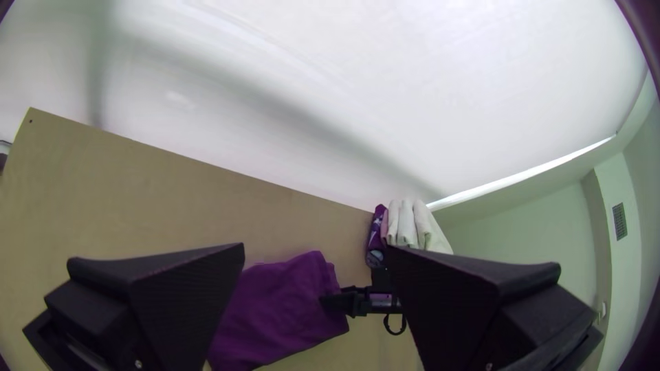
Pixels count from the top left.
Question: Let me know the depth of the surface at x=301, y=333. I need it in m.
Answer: 0.391 m.

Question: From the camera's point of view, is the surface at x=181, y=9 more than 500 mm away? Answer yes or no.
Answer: No.

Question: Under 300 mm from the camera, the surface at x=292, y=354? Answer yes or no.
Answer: No.

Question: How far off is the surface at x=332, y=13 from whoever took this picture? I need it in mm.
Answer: 243 mm.

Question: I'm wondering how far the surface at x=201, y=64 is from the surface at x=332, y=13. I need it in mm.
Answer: 211 mm.

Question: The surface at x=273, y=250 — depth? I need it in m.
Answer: 0.456 m.

